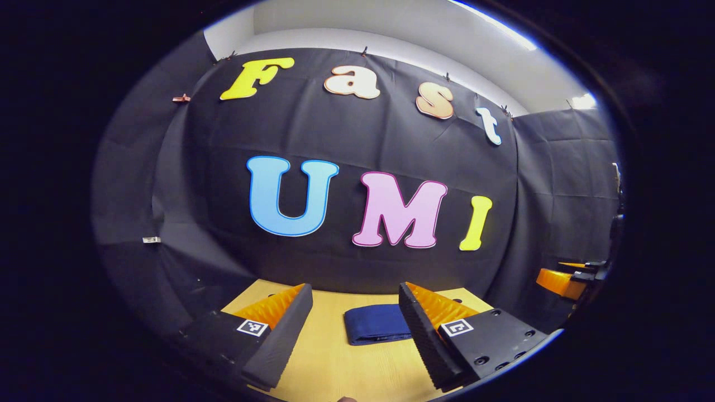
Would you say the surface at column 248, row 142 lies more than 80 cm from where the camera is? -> no
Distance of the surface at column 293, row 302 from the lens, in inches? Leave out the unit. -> 3.8
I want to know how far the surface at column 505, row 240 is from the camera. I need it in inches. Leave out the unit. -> 28.9
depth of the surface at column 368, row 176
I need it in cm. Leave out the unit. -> 63.0
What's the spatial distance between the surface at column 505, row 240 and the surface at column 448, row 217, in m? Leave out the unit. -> 0.492
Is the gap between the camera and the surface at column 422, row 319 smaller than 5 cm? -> no
